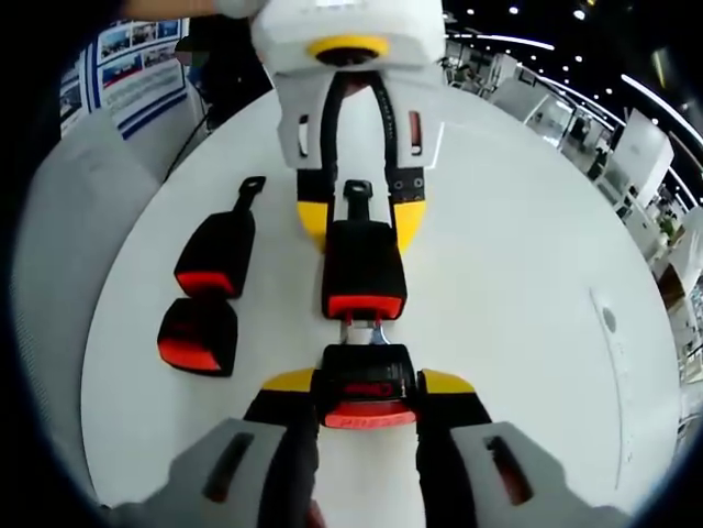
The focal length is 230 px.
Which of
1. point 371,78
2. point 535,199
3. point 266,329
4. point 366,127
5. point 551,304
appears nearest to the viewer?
point 371,78

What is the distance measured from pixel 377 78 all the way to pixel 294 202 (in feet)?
0.49

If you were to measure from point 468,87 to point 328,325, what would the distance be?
610.3 cm

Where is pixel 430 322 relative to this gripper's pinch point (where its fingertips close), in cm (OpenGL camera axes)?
(4.6, 2.4, -3.2)

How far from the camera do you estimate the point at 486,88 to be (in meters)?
3.52

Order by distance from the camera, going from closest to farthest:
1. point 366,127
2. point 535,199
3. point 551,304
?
point 551,304 < point 535,199 < point 366,127

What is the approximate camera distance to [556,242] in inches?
9.24

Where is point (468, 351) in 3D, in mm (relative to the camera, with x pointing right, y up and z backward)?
(77, -58, -146)

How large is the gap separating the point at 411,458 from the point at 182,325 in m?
0.16

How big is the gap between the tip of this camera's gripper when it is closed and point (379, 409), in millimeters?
25

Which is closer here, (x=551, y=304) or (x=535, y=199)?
(x=551, y=304)

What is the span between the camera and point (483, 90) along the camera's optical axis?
11.760 feet

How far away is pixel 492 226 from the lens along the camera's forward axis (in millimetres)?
230

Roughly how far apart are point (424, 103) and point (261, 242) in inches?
6.36

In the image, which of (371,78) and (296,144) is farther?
(296,144)

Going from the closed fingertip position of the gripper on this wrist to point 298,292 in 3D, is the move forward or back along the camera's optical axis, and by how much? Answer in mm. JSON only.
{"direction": "forward", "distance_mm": 37}

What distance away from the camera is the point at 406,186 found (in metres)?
0.14

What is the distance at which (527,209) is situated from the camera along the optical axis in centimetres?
26.7

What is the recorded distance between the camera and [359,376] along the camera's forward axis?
10.9 centimetres

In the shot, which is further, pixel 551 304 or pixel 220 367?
pixel 551 304

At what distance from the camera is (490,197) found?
26.5 cm

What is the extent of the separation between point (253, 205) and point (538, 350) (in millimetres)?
302

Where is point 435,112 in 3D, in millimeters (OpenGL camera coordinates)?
(43, 89, -105)

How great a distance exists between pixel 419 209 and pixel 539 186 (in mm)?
376

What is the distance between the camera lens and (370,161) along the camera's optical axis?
28.0 centimetres

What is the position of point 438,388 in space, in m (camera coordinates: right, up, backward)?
(0.035, -0.052, -0.090)

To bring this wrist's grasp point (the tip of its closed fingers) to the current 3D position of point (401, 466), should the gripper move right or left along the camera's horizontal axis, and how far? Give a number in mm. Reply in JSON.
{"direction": "right", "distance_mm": 20}
